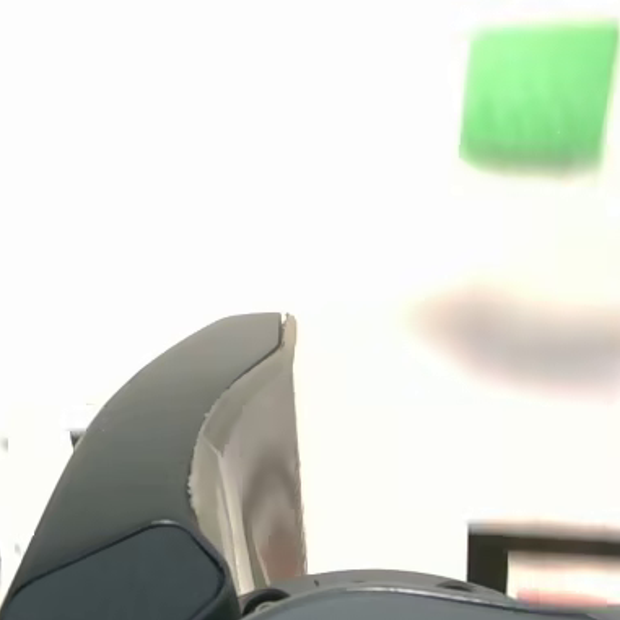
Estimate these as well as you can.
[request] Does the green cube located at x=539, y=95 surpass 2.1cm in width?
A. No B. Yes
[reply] B. Yes
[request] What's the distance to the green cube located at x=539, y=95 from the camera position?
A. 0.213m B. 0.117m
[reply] A. 0.213m
